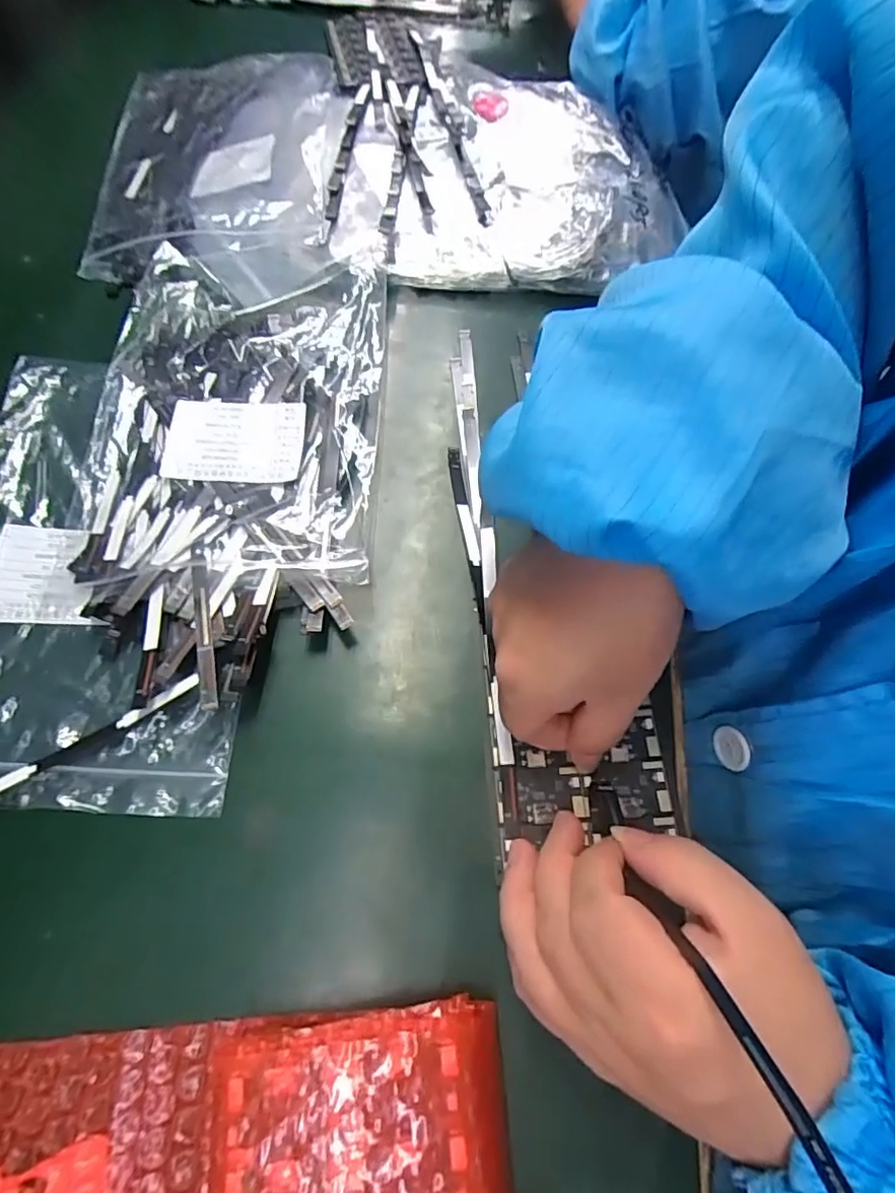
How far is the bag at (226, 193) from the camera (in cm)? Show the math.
Opposite edges: (80, 259), (332, 258)
Real span ≈ 17.2 cm
Apparent span = sqrt((332 - 80)^2 + (259 - 258)^2) = 252 px
Focal length ≈ 570 px
Depth = focal length * real span / apparent span = 570 * 17.2 / 252 = 38.9 cm
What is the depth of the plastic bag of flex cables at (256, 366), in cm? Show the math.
Opposite edges: (165, 242), (163, 564)
Real span ≈ 17.6 cm
Apparent span = sqrt((165 - 163)^2 + (564 - 242)^2) = 322 px
Depth = focal length * real span / apparent span = 570 * 17.6 / 322 = 31.2 cm
